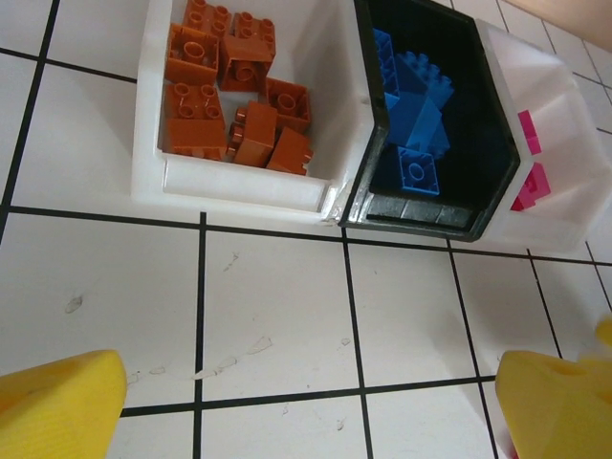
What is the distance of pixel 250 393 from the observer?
0.206 m

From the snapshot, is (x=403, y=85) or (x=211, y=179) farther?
(x=403, y=85)

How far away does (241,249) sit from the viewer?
0.774ft

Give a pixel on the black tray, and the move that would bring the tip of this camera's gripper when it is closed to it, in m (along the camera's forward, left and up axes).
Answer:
(422, 212), offset (0.165, -0.079, 0.047)

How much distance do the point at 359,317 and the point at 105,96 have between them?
0.216 m

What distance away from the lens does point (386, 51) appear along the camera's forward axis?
287mm

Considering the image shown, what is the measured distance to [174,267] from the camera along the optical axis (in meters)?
0.215

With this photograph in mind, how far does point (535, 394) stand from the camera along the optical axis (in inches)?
3.15

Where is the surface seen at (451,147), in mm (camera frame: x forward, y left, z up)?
(306, -120, 68)

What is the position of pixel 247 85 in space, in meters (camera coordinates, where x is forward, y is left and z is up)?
(0.276, 0.042, 0.107)

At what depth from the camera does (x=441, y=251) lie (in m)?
0.306

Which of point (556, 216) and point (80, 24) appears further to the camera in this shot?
point (556, 216)

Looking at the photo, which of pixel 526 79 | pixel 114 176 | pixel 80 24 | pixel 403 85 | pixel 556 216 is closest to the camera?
pixel 114 176

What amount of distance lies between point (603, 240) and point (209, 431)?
450mm

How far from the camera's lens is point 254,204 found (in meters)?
0.213

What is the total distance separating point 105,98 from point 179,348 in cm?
16.1

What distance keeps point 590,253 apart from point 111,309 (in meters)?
0.448

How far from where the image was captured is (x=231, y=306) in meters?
0.220
